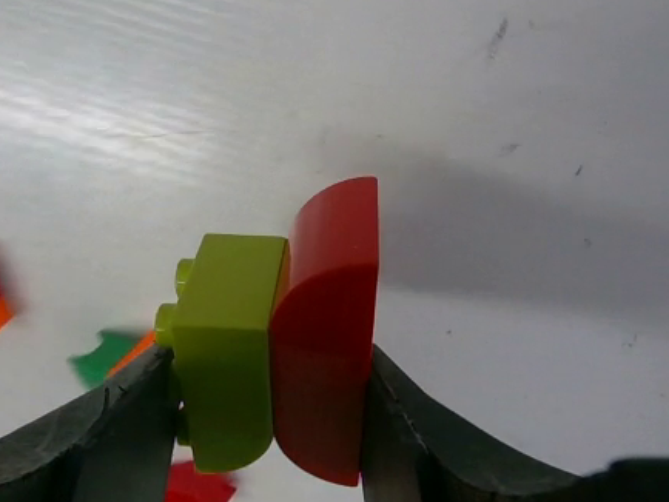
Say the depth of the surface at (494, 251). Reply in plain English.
The distance from the camera to the surface at (494, 251) is 18.5cm.
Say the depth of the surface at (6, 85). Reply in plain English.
The distance from the camera to the surface at (6, 85) is 17.5cm.
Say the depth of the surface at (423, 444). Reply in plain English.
The distance from the camera to the surface at (423, 444) is 8.4cm.
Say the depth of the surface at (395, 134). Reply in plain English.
The distance from the camera to the surface at (395, 134) is 17.3cm.
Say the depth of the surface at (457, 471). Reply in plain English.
The distance from the camera to the surface at (457, 471) is 7.0cm.
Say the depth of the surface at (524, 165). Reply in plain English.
The distance from the camera to the surface at (524, 165) is 17.3cm.
